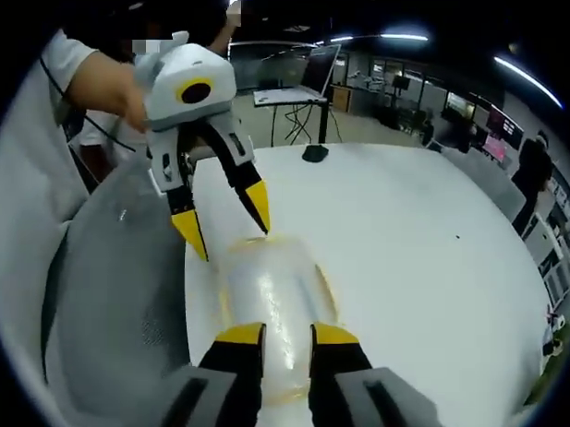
The surface at <247, 76> lies at roughly 421.6 centimeters from the camera.
Relative to the camera, the surface at <323, 164> sits at a depth of 53.3 centimeters.
Of the surface at <261, 132> and the surface at <392, 349>, the one with the larger depth is the surface at <261, 132>.
Checking the surface at <175, 207> against the surface at <394, 240>, the farther from the camera turns out to be the surface at <394, 240>.
The range from the camera to the surface at <409, 207> is 40.8 centimeters.
The surface at <409, 207> lies at a distance from the surface at <175, 207> of about 47.6 centimeters.
